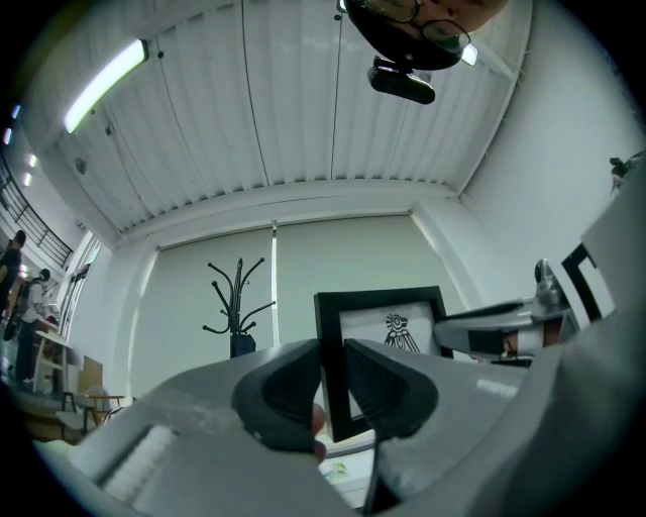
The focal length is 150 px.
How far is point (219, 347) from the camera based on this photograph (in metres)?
0.93

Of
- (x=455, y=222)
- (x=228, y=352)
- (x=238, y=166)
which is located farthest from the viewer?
(x=455, y=222)

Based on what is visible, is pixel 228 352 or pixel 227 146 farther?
pixel 227 146

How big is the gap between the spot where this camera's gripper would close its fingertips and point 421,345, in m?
0.09

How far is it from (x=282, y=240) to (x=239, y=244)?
0.46m

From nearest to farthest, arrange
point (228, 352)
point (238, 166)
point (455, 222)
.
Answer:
1. point (228, 352)
2. point (238, 166)
3. point (455, 222)

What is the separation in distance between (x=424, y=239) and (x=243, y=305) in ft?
6.40

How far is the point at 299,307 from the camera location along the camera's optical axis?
1140 millimetres

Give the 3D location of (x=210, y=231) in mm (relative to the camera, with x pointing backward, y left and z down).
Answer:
(-1473, 1340, -352)

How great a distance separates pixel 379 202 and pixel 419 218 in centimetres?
55.0

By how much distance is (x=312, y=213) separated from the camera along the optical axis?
5.271 feet

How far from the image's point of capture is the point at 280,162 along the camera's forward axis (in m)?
1.34

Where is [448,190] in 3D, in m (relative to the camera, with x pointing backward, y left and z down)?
(-1.765, -1.785, -1.064)

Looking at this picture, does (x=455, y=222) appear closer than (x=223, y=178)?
No

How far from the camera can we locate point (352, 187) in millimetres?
1568

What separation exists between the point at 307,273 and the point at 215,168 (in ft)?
4.72

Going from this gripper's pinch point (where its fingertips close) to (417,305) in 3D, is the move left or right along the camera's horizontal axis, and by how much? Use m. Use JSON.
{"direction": "right", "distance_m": 0.084}

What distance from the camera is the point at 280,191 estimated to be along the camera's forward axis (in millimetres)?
1507

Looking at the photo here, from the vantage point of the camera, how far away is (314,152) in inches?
52.04

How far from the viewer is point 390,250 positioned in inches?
57.34

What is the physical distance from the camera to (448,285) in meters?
1.25

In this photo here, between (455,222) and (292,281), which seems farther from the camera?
(455,222)

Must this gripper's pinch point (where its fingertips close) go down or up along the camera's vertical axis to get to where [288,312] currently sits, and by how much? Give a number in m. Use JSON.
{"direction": "down", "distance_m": 0.333}

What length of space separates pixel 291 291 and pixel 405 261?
1.10 metres

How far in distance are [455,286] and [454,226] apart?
71.5cm

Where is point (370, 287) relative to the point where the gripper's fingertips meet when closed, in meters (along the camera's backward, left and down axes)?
(-1.134, -0.358, 0.157)

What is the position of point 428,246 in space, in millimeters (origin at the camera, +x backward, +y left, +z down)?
(-1506, -1123, -173)
